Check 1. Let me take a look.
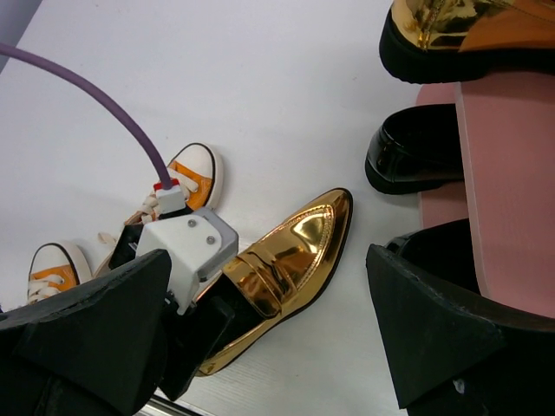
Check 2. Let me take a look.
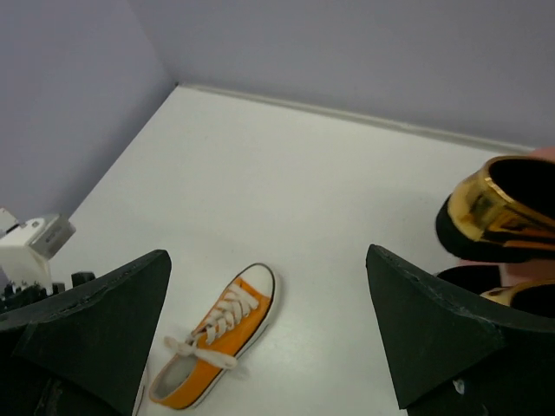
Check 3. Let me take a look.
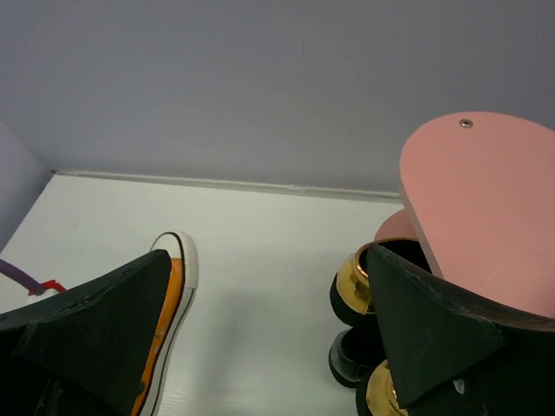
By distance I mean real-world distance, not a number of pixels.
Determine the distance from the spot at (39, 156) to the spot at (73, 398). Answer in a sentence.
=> The distance of the spot at (39, 156) from the spot at (73, 398) is about 927 mm.
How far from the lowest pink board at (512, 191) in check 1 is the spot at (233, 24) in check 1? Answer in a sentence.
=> The distance separating the spot at (233, 24) in check 1 and the lowest pink board at (512, 191) in check 1 is roughly 510 mm.
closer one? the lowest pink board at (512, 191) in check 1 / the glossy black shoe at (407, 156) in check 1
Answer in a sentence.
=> In the depth comparison of the lowest pink board at (512, 191) in check 1 and the glossy black shoe at (407, 156) in check 1, the closer one is the lowest pink board.
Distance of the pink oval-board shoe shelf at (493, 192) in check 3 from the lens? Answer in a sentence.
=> The estimated depth of the pink oval-board shoe shelf at (493, 192) in check 3 from the camera is 291 mm.
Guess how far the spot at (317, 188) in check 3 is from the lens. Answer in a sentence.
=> The range from the camera to the spot at (317, 188) in check 3 is 759 mm.
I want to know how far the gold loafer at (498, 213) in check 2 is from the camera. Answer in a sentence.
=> The depth of the gold loafer at (498, 213) in check 2 is 276 mm.
